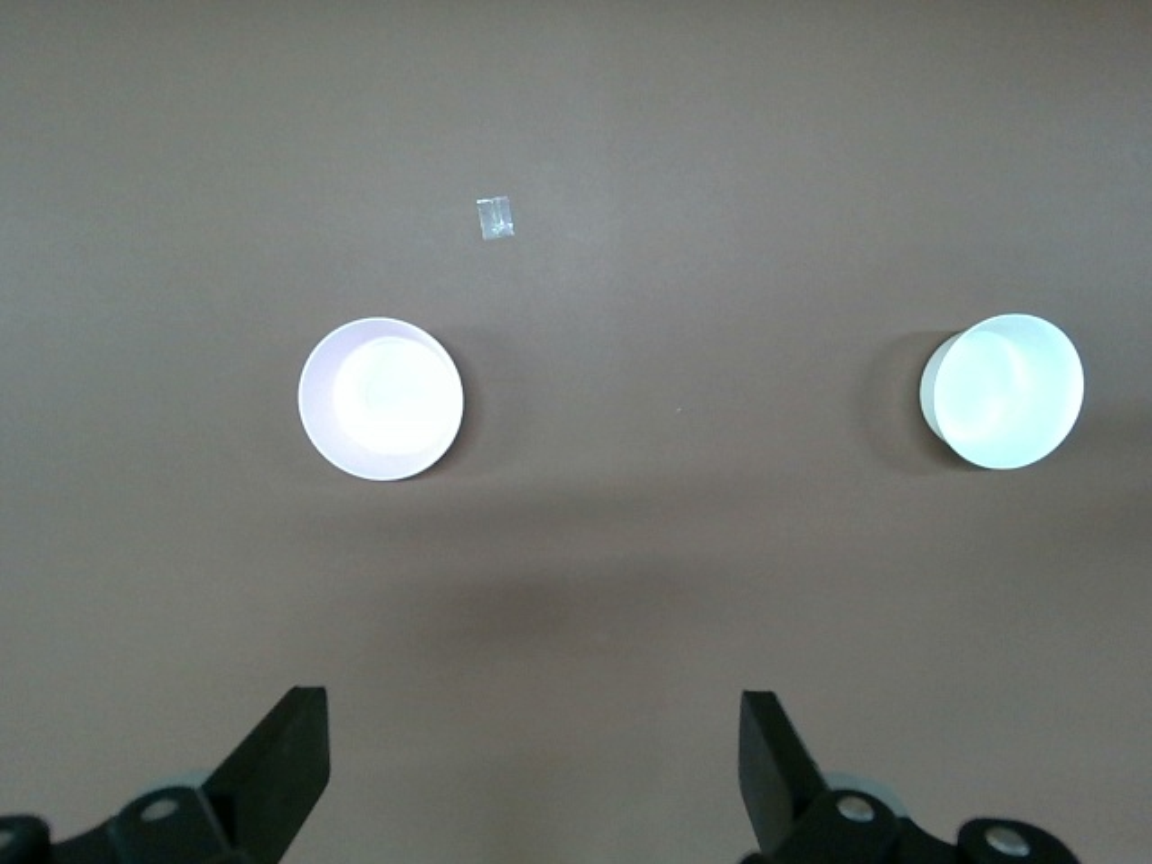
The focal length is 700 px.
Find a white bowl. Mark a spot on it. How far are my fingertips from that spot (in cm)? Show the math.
Where the fingertips would meet: pixel (537, 703), depth ≈ 16.4 cm
White bowl: pixel (382, 391), depth ≈ 55.3 cm
Forward = object depth - fingertip depth = 55.3 - 16.4 = 38.9 cm
Right of the fingertips ≈ -14.7 cm
Down from the fingertips ≈ -10.1 cm
Straight-line distance = √(forward² + right² + down²) = √(38.9² + (-14.7)² + (-10.1)²) = 42.8 cm
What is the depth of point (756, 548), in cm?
58.5
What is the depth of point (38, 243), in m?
0.526
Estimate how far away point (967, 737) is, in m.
0.618
